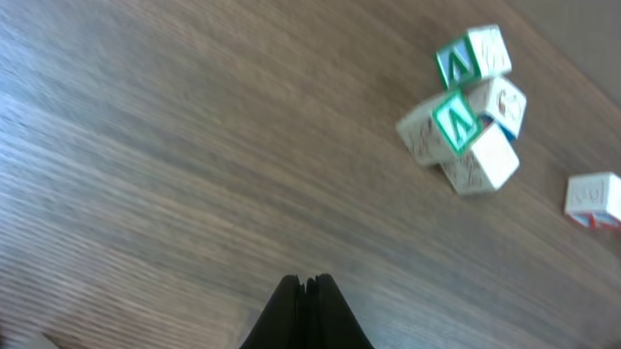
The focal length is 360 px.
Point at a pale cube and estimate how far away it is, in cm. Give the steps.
Position in the image: (479, 172)
Edges: (455, 189), (509, 144)
Span in the image = √((509 - 455)² + (189 - 144)²) = 70 px
Actual span ≈ 4.0 cm
Depth = focal length · actual span / span in the image = 360 · 4.0 / 70 = 20.6 cm
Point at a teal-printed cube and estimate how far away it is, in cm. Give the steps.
Position in the image: (471, 58)
Edges: (465, 35), (478, 80)
Span in the image = √((478 - 465)² + (80 - 35)²) = 47 px
Actual span ≈ 2.8 cm
Depth = focal length · actual span / span in the image = 360 · 2.8 / 47 = 21.4 cm
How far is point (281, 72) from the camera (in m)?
0.187
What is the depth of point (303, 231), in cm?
17.8
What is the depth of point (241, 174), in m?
0.171
